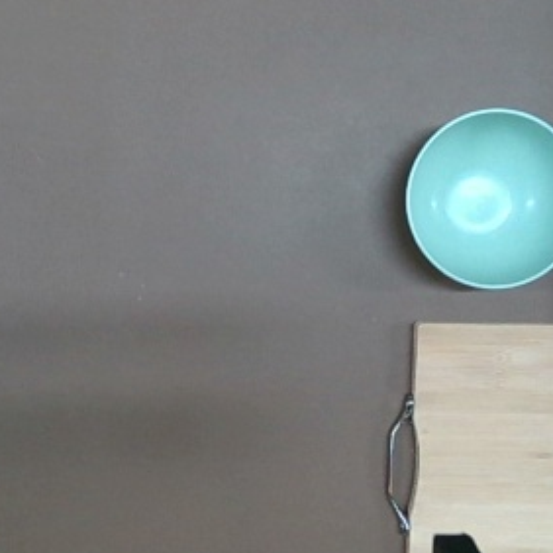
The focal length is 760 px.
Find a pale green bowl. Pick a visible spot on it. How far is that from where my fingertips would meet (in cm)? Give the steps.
Where the fingertips would meet: pixel (211, 548), depth ≈ 16.4 cm
Pale green bowl: pixel (495, 191), depth ≈ 59.5 cm
Ahead = object depth - fingertip depth = 59.5 - 16.4 = 43.1 cm
Right of the fingertips ≈ 19.4 cm
Down from the fingertips ≈ -12.3 cm
Total distance = sqrt(ahead^2 + right^2 + down^2) = sqrt(43.1^2 + 19.4^2 + (-12.3)^2) = 48.8 cm
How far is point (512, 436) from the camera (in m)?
0.611
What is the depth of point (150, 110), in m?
0.607
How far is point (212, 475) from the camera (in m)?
0.626
